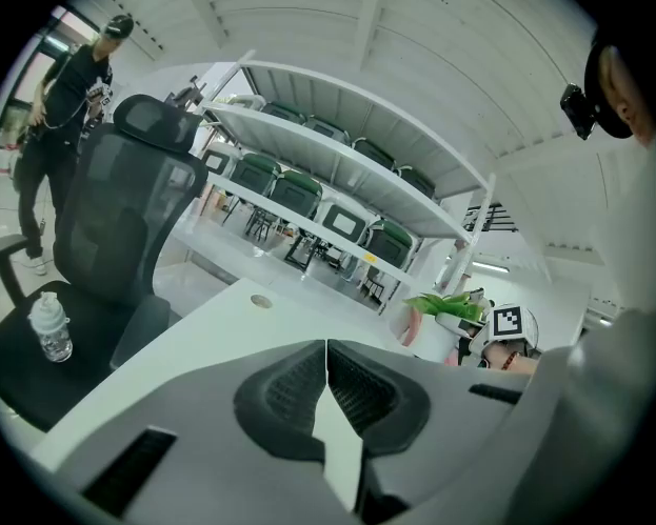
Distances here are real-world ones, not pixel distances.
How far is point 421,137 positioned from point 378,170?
0.488 m

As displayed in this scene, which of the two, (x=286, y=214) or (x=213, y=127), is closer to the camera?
(x=286, y=214)

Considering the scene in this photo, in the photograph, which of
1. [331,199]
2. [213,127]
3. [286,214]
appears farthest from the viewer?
[213,127]

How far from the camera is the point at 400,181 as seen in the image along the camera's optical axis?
754 mm

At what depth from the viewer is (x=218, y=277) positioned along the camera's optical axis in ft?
4.704

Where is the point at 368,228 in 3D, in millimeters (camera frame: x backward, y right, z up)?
(-972, 250, 211)

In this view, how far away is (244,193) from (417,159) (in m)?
1.243

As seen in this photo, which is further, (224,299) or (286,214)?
(286,214)

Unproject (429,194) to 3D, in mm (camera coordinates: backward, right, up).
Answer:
(-902, 663, 446)

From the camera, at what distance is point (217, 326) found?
0.788 ft

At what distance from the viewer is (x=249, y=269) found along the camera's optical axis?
90.0 centimetres

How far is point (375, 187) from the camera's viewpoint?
3.179 feet

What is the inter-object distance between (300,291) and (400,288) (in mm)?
955

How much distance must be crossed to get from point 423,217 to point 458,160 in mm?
455

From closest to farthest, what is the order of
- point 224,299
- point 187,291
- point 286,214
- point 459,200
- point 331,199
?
point 224,299 < point 286,214 < point 331,199 < point 187,291 < point 459,200

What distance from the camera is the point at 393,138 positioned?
3.089 ft

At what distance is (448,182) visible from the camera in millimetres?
1050

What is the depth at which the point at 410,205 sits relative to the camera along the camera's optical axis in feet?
3.062

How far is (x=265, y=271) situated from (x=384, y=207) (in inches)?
41.00

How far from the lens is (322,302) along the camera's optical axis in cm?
106.5

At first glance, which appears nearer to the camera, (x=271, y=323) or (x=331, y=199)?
(x=271, y=323)

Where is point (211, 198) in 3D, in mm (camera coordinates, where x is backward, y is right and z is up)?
(-1311, -1158, 636)

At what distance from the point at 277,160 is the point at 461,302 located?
5.206ft
